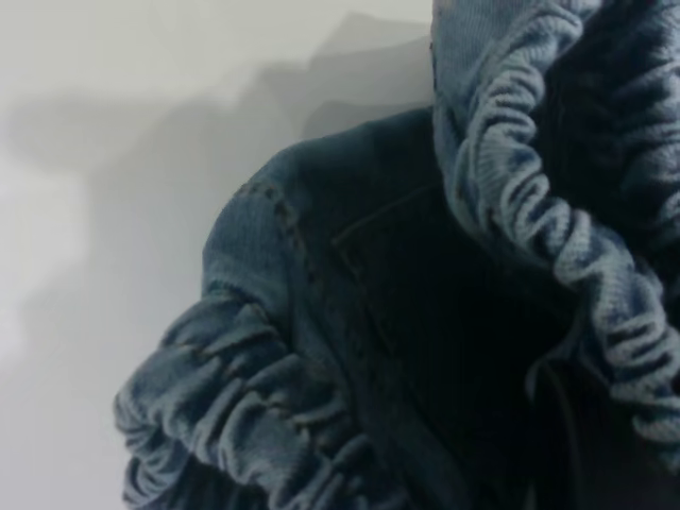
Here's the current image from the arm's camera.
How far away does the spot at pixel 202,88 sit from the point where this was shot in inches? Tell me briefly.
Maybe 10.7 inches.
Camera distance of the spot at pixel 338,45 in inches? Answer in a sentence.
It's about 11.4 inches away.
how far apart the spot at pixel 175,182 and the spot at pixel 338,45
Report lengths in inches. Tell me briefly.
~3.7 inches
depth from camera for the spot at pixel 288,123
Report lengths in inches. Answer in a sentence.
I'd estimate 11.2 inches.
